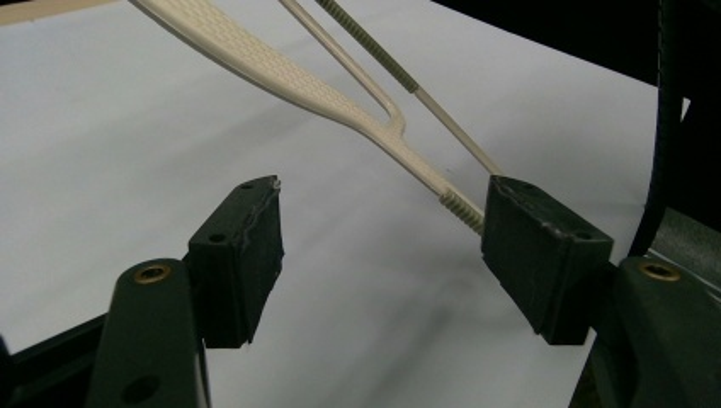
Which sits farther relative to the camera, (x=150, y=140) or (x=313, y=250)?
(x=150, y=140)

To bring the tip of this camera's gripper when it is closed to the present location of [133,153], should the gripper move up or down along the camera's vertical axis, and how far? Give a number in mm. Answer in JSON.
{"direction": "up", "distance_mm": 35}

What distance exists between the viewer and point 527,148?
295 millimetres

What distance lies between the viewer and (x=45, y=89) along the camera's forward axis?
10.55 inches

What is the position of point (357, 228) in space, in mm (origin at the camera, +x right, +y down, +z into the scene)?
(-2, 14, 221)

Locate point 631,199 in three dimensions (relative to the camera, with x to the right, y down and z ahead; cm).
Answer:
(19.8, -0.3, 26.8)

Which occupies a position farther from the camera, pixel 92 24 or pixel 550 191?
pixel 92 24

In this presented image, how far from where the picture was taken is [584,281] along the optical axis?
0.076 m

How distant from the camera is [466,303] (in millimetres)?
196

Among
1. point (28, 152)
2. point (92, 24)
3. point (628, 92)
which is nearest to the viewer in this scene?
point (28, 152)

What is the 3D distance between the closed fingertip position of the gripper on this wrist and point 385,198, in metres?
0.129

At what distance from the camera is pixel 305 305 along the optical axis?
0.606 ft

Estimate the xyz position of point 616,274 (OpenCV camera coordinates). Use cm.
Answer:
(5.1, 1.4, 7.3)

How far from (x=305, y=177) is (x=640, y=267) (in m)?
0.197

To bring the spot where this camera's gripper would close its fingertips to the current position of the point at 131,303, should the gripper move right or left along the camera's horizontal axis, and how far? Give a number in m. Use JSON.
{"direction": "left", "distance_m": 0.049}

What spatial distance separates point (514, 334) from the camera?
188 millimetres

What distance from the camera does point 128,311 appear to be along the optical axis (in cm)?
6.1

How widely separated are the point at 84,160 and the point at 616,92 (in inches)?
18.35

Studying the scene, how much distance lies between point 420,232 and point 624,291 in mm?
157

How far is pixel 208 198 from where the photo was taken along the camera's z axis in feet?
0.724

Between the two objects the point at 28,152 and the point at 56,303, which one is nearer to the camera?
the point at 56,303

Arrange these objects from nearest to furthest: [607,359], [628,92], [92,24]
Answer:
[607,359] < [92,24] < [628,92]

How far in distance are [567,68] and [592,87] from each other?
3.7 cm

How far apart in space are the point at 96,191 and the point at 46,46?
0.613 ft

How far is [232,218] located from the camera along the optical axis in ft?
0.271

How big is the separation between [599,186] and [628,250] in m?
0.059

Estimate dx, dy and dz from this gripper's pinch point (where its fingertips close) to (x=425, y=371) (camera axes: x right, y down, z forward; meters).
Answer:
(0.020, 0.075, 0.059)
